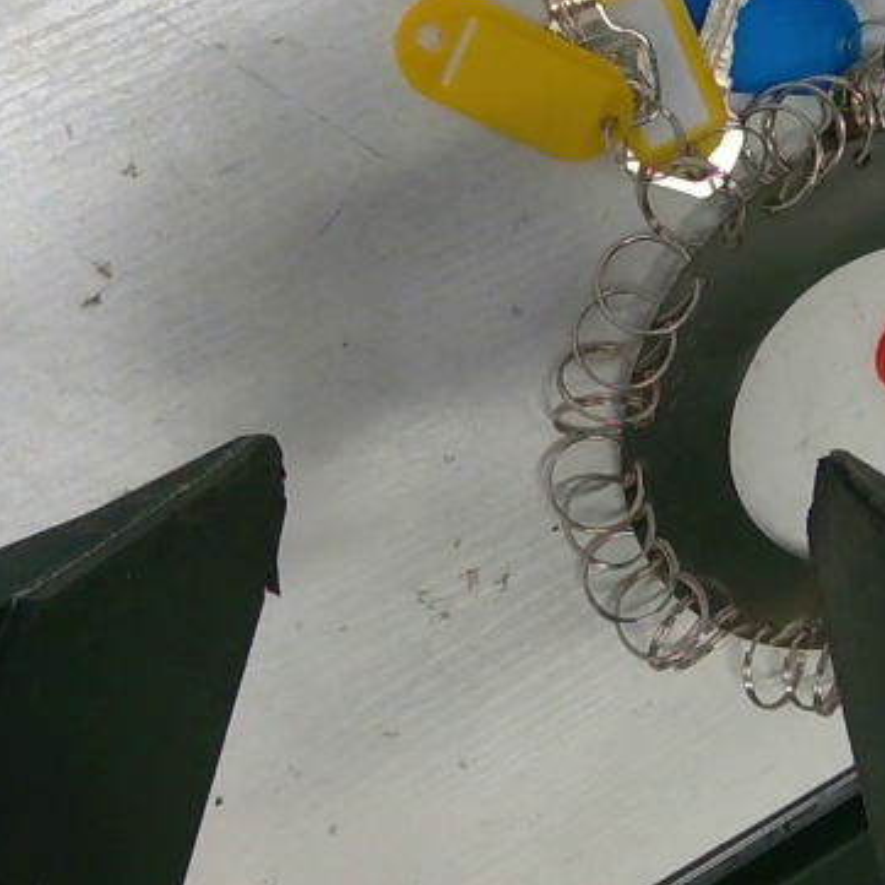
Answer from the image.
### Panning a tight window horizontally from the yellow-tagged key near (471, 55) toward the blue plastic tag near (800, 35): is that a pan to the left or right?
right

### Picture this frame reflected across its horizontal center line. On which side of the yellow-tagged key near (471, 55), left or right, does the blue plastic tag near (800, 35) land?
right

